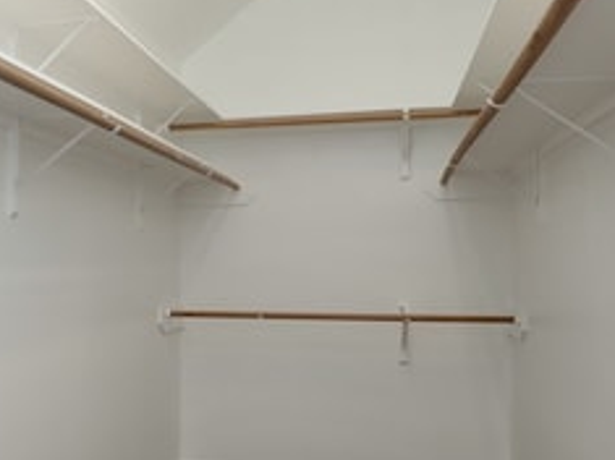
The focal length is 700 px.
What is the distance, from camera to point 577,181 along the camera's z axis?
8.99ft

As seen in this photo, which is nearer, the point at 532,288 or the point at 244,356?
the point at 532,288

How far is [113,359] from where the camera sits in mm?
3032

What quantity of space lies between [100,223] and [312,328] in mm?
1598

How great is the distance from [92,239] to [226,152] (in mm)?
1467

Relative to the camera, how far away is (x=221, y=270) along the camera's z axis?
13.4 ft

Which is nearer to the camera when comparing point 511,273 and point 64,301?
point 64,301

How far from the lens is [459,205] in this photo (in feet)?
13.3

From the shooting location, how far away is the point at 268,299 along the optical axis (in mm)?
4067

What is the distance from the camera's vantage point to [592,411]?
246 centimetres

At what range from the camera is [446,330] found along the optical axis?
4036 mm

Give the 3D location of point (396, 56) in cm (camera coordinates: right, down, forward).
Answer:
(43, -93, 405)

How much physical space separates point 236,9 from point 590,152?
2.15 meters

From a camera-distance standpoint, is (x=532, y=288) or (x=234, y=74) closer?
(x=532, y=288)

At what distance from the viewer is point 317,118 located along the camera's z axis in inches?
150

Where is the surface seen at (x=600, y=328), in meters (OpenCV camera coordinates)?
(0.85, 0.31, 2.42)

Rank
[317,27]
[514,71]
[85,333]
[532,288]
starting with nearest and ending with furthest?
[514,71]
[85,333]
[532,288]
[317,27]

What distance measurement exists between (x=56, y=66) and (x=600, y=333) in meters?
2.04

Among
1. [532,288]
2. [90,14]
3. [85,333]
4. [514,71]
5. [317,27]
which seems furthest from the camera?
[317,27]

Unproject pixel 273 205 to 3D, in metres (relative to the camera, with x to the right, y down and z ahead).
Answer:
(-0.23, -0.14, 4.10)

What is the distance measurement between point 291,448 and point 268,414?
0.23 metres

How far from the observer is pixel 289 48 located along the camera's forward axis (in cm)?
408

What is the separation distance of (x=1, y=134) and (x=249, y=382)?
7.93 feet
